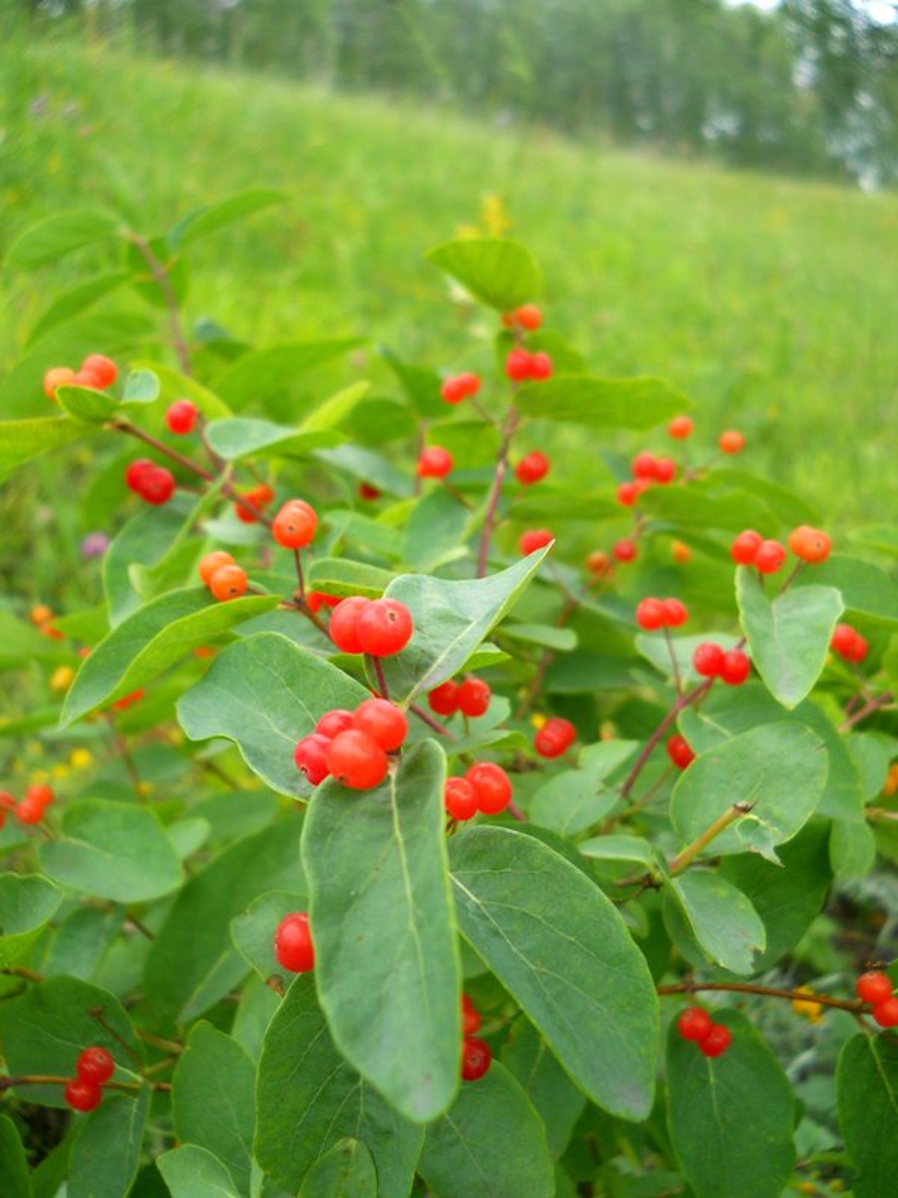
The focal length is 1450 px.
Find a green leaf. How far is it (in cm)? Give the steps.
Position in the image: (371, 897)
Opposite edges: (374, 789), (407, 1116)
Apparent size = √((407 − 374)² + (1116 − 789)²) = 329 px
True size ≈ 4.3 cm
Depth = focal length × true size ÷ apparent size = 1450 × 4.3 ÷ 329 = 19.0 cm
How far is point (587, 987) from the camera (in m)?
0.214
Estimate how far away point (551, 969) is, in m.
0.215
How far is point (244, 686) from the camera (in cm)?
23.6
